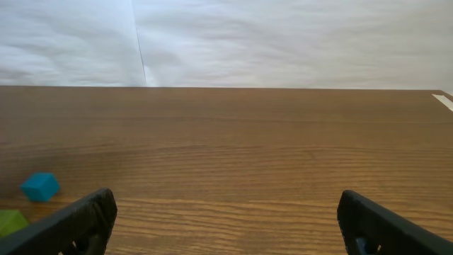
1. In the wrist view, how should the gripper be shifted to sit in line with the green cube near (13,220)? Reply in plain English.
To line the gripper up with the green cube near (13,220), it should move 24.0 cm left and 13.8 cm down.
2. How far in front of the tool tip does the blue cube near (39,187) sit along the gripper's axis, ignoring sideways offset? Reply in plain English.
The forward distance from the fingertips along the tool axis to the blue cube near (39,187) is 15.0 cm.
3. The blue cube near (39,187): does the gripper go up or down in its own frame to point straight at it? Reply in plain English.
To aim directly at the blue cube near (39,187), the end effector must shift, in its own frame, down.
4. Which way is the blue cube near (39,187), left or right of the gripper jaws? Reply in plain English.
Horizontally, the blue cube near (39,187) is offset from the gripper to the left.
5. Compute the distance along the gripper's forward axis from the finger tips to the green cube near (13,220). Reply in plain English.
Along the gripper's pointing direction, the green cube near (13,220) lies ahead of the fingertips by 10.2 cm.
